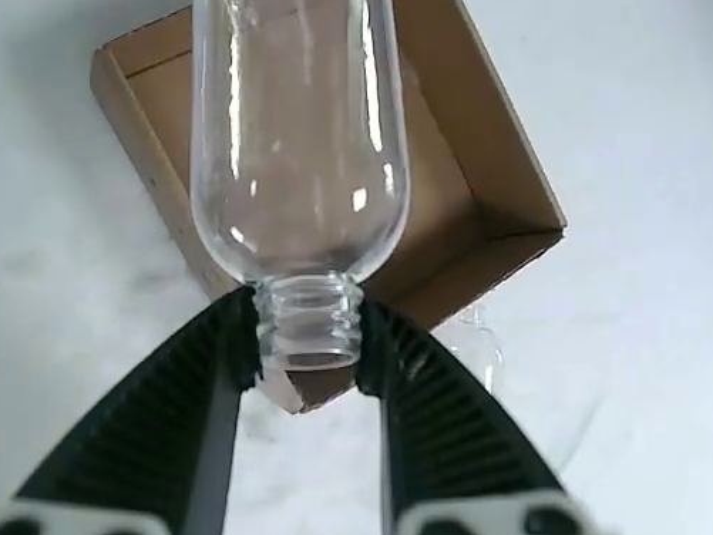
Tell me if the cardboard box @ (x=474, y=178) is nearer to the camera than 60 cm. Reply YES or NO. YES.
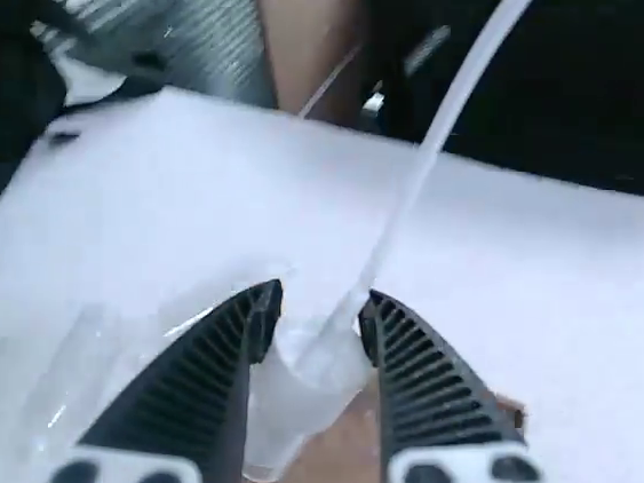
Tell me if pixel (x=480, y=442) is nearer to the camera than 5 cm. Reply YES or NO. NO.
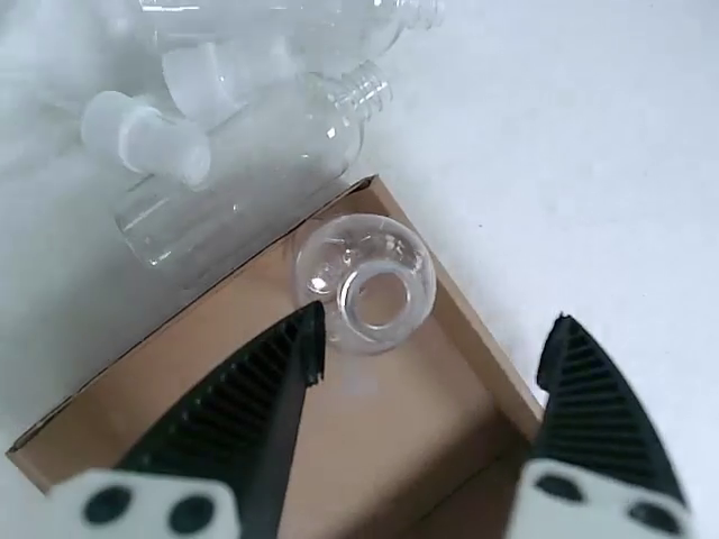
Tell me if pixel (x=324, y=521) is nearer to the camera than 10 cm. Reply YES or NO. NO.
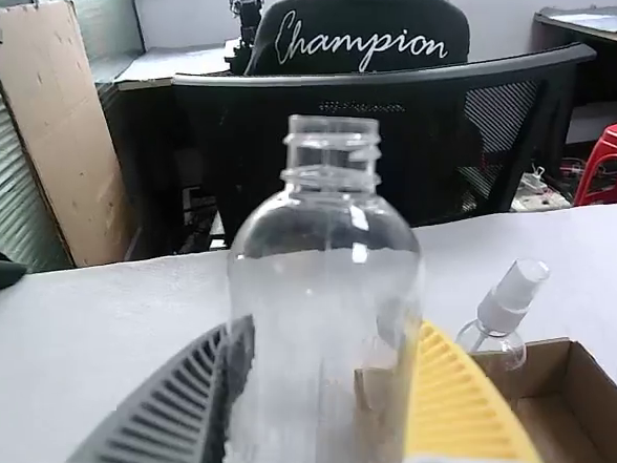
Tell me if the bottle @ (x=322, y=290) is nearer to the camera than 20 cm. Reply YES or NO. YES.
